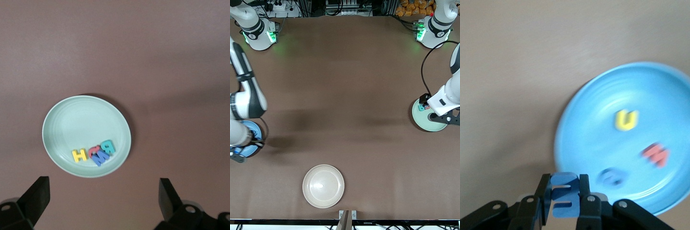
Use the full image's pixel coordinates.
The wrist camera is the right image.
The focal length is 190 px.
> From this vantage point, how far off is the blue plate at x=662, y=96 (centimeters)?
I'd say 23.5 cm.
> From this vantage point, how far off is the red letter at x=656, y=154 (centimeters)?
I'd say 24.3 cm.
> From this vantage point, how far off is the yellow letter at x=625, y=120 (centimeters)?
I'd say 23.3 cm.
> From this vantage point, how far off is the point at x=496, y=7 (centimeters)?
I'd say 20.7 cm.
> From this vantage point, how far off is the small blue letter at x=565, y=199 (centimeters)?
I'd say 14.7 cm.
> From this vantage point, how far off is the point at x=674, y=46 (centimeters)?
I'd say 23.5 cm.
